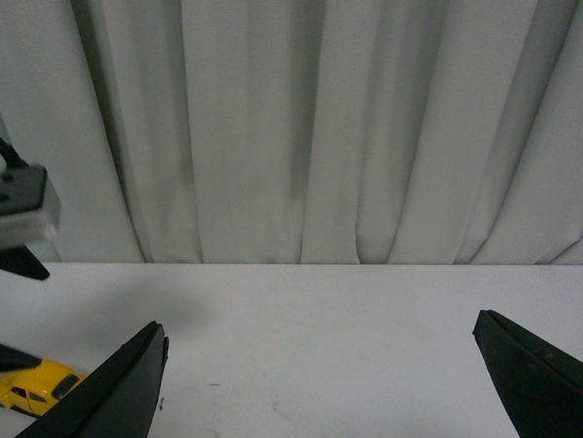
1. Figure out whether the toy located at (x=30, y=389) lies left or right of the hand.
A. right
B. left
B
2. To aim the TCP right at the toy located at (x=30, y=389), is that up or down in the image?
A. up
B. down
B
